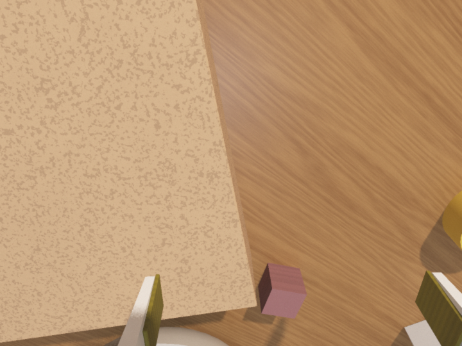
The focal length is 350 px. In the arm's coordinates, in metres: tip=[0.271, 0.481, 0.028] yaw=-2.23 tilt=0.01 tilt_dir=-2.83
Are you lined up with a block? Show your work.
Block: pixel (281, 291)
Going straight down, the gripper lands at: (267, 184)
Offset right in the image: about 0.009 m
Offset up in the image: about -0.062 m
Image right, in the arm's axes = (cos(yaw), sin(yaw)) = (cos(-2.23), sin(-2.23)) = (-0.612, -0.790)
Image up, in the arm's axes = (-sin(yaw), cos(yaw)) = (0.790, -0.612)
Move = offset right * image right + offset up * image up = 0.009 * (-0.612, -0.790) + (-0.062) * (0.790, -0.612) = (-0.054, 0.031) m
Target = tip + move = (0.271, 0.481) + (-0.054, 0.031) = (0.217, 0.512) m
Length of the move = sqrt((-0.054)^2 + 0.031^2) = 0.062 m
Lined up (within 0.02 m)? 0.062 >= 0.02, so no
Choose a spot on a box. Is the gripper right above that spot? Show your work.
Box: pixel (113, 166)
Going straight down, the gripper lands at: (267, 184)
Offset right in the image: about -0.072 m
Offset up in the image: about 0.034 m
Image right, in the arm's axes = (cos(yaw), sin(yaw)) = (cos(-2.23), sin(-2.23)) = (-0.612, -0.790)
Image up, in the arm's axes = (-sin(yaw), cos(yaw)) = (0.790, -0.612)
Move = offset right * image right + offset up * image up = -0.072 * (-0.612, -0.790) + 0.034 * (0.790, -0.612) = (0.071, 0.036) m
Target = tip + move = (0.271, 0.481) + (0.071, 0.036) = (0.342, 0.517) m
Length of the move = sqrt(0.071^2 + 0.036^2) = 0.080 m
Lined up (within 0.02 m)? 0.080 >= 0.02, so no
